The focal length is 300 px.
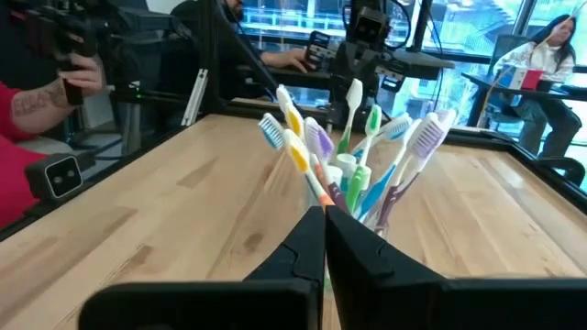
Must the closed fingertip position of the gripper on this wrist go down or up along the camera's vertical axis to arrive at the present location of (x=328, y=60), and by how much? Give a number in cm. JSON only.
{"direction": "up", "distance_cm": 20.7}

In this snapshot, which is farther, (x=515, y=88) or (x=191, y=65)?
(x=515, y=88)

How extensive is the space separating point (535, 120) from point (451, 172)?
2679mm

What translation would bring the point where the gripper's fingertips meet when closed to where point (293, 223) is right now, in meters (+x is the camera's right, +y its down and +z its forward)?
(-0.018, 0.055, 0.264)

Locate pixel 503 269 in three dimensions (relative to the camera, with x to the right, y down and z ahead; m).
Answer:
(0.227, 0.117, 0.326)

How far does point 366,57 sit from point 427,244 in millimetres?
321

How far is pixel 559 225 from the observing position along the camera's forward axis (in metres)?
0.41

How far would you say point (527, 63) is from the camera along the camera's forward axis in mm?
2075

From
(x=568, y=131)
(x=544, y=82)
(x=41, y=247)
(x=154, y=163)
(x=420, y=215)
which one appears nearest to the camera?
(x=41, y=247)

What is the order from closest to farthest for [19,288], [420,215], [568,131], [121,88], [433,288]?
[433,288], [19,288], [420,215], [121,88], [568,131]

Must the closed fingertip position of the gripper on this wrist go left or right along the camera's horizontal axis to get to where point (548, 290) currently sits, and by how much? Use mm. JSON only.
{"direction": "right", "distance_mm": 19}

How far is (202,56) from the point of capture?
27.20 inches

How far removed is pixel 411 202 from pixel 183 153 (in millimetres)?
388

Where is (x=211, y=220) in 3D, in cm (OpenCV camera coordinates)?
(-10.8, 6.8, 36.2)

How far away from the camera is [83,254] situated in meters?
0.29

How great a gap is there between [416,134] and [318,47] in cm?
39.8

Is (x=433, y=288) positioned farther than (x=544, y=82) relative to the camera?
No

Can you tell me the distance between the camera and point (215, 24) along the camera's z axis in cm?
66.7

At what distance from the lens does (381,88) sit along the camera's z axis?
0.55 metres

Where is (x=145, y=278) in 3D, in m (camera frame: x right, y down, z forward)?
(-0.145, 0.107, 0.276)

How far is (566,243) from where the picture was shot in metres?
0.38

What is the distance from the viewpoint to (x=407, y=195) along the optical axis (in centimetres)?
45.8

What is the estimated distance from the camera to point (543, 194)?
19.43 inches

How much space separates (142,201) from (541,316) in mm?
424

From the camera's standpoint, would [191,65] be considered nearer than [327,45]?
No

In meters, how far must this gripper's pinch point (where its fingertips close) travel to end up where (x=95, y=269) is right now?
0.28

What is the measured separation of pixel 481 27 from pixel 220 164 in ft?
10.98
